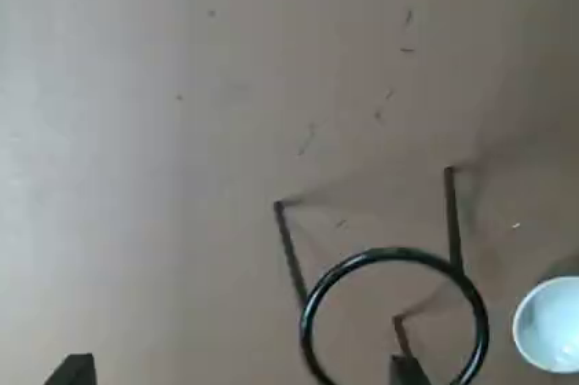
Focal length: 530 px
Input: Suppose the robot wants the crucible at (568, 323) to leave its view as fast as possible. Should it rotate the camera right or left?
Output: left
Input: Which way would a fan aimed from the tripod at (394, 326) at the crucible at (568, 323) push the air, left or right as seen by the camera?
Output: right
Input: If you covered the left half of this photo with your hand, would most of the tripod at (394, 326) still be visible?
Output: yes
